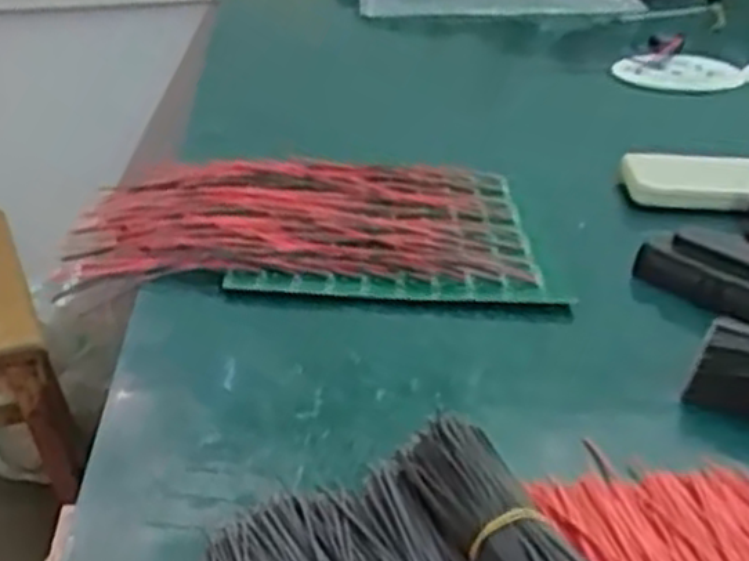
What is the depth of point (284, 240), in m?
0.645
